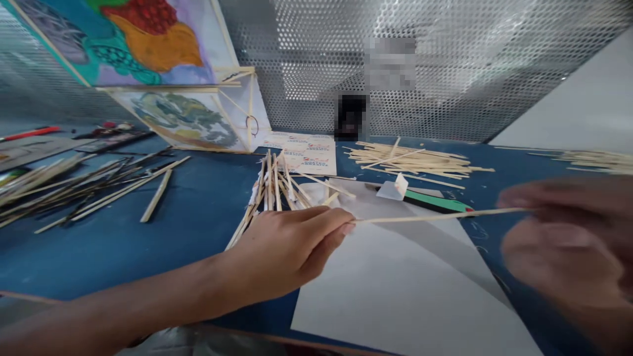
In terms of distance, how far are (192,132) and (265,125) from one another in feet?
0.726

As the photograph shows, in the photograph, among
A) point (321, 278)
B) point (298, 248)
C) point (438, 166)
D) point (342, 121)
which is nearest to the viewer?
point (298, 248)

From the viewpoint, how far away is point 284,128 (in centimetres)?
55.7

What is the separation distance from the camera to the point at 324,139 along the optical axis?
1.669 feet

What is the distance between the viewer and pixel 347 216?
13.7cm

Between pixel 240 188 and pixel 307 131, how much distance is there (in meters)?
0.375

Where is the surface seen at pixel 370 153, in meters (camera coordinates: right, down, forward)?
(0.153, -0.089, 0.421)

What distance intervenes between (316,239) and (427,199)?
0.841 feet

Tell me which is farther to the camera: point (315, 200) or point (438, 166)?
point (438, 166)

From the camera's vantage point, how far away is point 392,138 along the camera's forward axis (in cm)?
52.9

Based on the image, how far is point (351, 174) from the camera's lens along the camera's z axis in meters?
0.354

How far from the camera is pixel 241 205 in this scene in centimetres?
27.6

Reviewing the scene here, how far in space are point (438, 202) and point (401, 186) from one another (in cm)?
7.3

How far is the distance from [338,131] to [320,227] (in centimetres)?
44.0

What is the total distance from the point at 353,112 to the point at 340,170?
302 millimetres

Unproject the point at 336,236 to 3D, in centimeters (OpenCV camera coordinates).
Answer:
(1.9, 6.7, 13.1)

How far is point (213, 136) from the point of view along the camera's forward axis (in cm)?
37.4

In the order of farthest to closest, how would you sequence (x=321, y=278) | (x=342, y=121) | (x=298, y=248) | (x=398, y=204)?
(x=342, y=121)
(x=398, y=204)
(x=321, y=278)
(x=298, y=248)

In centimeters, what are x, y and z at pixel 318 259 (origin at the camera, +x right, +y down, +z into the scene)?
(0.3, 8.7, 12.3)

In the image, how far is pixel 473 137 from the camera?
1.676 ft

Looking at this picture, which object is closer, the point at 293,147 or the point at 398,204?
the point at 398,204

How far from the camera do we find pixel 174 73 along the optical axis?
0.789 ft

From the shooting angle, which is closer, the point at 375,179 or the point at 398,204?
the point at 398,204
